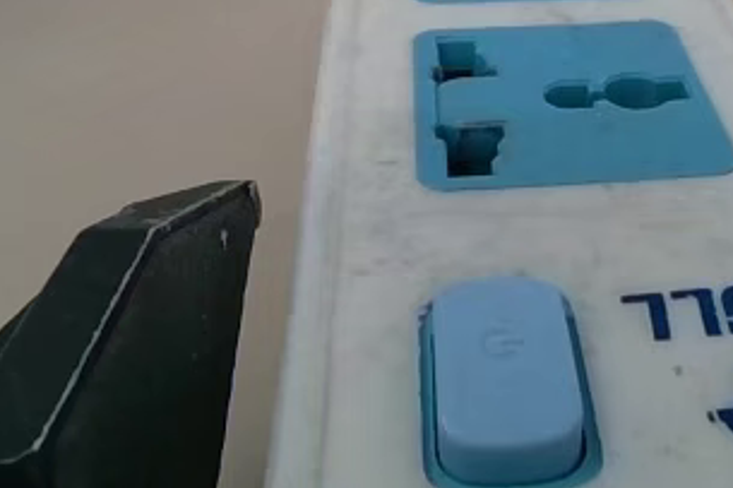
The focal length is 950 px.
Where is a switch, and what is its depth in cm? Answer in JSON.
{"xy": [510, 405], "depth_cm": 6.9}
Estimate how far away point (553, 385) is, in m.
0.071
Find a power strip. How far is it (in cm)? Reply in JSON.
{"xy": [616, 361], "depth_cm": 7.6}
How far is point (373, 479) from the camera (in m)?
0.068
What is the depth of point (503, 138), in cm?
10.0
